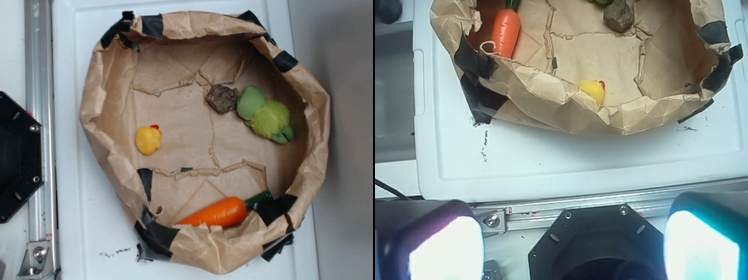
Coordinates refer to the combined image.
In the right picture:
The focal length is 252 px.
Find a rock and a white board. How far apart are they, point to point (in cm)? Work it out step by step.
Rock: at (619, 15), depth ≈ 28.4 cm
White board: at (587, 156), depth ≈ 29.4 cm
Gap across the image ≈ 16.7 cm
Depth gap = 29.4 − 28.4 = 1.0 cm
Total distance = √(gap across the image² + depth gap²) = √(16.7² + 1.0²) = 16.7 cm
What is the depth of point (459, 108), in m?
0.303
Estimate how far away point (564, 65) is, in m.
0.299
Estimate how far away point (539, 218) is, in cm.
29.3
